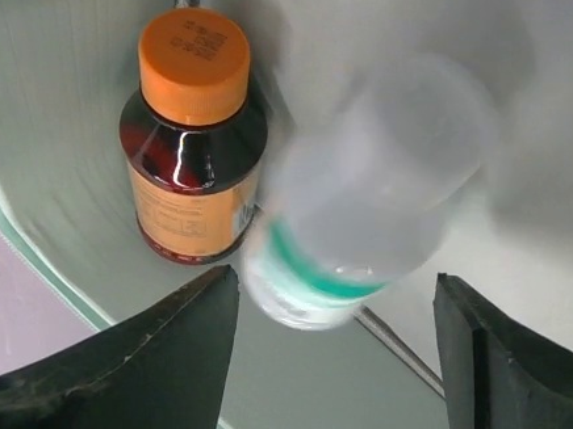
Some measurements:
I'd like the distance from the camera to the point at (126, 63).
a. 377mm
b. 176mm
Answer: b
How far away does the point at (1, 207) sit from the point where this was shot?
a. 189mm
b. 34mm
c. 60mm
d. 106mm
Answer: a
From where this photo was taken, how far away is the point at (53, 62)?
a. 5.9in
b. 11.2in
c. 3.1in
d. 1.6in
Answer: a
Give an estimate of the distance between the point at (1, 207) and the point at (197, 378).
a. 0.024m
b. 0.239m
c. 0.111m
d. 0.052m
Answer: c
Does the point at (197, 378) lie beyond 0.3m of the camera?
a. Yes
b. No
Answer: b
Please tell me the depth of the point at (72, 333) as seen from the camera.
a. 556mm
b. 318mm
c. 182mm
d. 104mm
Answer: a
